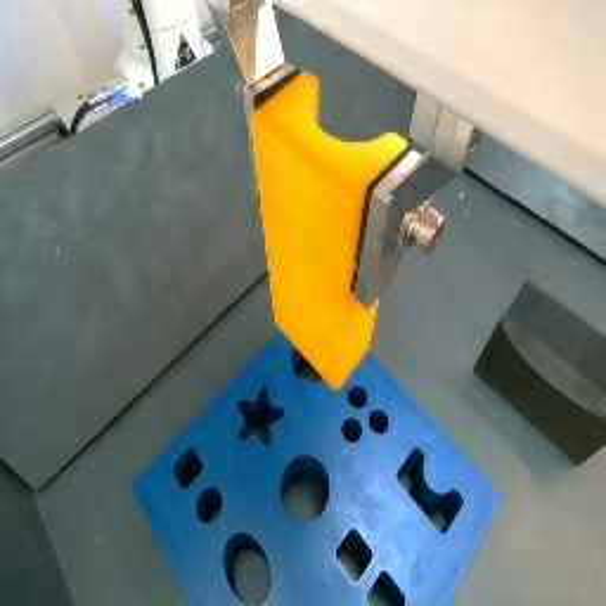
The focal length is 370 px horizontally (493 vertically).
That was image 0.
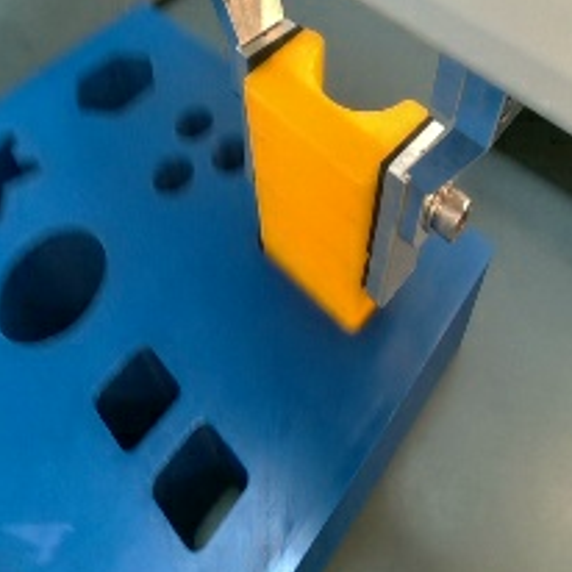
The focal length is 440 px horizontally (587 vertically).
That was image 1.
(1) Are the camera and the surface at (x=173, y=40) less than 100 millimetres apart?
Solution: no
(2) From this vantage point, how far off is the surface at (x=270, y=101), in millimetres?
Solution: 121 millimetres
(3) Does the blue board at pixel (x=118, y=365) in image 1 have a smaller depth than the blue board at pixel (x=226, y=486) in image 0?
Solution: yes
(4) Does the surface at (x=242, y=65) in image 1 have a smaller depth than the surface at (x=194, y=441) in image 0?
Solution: yes
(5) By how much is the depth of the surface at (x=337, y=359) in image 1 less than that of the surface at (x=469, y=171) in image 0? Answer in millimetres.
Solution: 438 millimetres
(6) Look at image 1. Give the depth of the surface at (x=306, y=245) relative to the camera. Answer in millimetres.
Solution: 138 millimetres
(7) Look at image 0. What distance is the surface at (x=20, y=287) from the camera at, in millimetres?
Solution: 310 millimetres
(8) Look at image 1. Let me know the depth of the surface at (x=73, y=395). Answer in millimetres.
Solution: 142 millimetres
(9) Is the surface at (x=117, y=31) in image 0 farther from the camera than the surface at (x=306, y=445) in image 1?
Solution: yes
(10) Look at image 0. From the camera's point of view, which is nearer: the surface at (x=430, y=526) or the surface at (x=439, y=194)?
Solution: the surface at (x=430, y=526)
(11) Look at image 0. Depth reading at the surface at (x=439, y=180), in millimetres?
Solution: 101 millimetres
